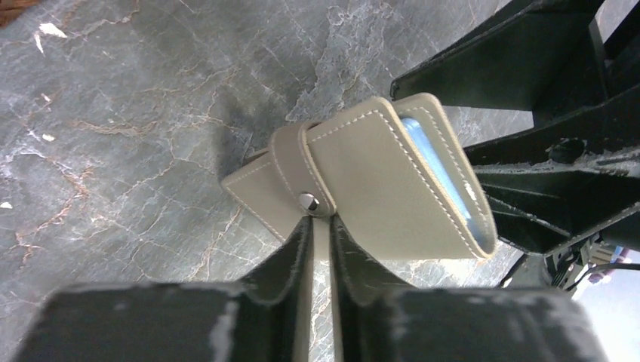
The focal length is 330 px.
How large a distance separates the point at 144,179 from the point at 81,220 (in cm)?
3.1

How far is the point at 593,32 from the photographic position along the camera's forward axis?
13.8 cm

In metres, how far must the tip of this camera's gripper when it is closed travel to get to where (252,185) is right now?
0.037

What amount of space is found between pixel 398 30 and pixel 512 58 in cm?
7.5

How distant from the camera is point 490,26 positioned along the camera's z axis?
0.147 m

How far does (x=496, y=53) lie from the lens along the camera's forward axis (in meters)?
0.152

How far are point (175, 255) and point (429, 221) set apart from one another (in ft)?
0.408

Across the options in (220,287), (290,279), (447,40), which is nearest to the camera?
(220,287)

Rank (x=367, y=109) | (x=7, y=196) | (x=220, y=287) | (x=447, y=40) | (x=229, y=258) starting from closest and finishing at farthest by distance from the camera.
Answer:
(x=220, y=287) → (x=367, y=109) → (x=7, y=196) → (x=229, y=258) → (x=447, y=40)

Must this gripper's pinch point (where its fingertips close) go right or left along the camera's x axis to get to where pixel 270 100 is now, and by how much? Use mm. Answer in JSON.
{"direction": "left", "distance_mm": 27}

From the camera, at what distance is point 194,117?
0.157 m

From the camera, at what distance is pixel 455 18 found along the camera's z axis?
0.224m

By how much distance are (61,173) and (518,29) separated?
20.6 centimetres

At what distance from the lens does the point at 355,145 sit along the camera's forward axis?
0.373 feet

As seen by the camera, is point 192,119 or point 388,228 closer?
point 388,228

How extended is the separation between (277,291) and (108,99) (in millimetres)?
123

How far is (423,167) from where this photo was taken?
108 mm

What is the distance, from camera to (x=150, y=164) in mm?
152

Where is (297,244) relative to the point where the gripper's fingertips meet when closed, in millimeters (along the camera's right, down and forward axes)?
(-7, 2, -43)

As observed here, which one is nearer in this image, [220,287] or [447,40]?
[220,287]

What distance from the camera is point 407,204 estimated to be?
121 millimetres

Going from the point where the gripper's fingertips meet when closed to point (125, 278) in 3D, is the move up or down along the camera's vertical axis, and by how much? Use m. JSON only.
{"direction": "down", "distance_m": 0.028}

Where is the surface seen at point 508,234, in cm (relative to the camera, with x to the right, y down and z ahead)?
(8.2, 2.3, 14.5)

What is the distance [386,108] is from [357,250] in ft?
0.147

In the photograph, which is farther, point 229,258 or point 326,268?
point 229,258

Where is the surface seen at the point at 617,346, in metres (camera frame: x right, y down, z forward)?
(0.443, 0.250, 0.491)

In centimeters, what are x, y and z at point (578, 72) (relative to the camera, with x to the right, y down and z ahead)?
(11.1, -4.8, 14.2)
